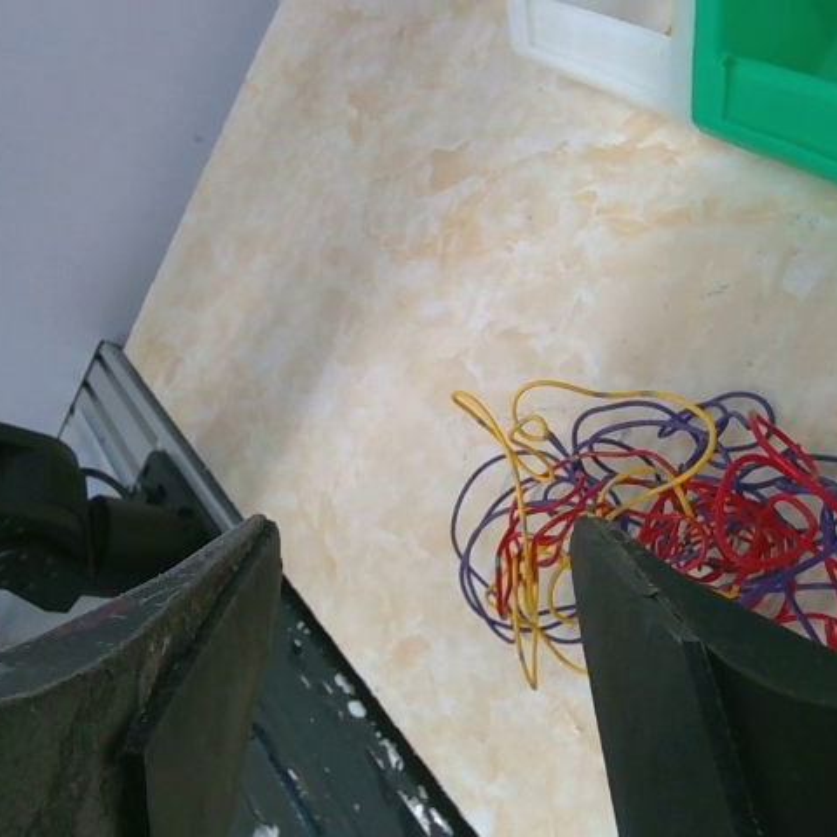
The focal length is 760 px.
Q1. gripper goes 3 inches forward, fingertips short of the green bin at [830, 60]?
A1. Yes.

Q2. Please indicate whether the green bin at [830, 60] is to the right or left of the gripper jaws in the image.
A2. Right.

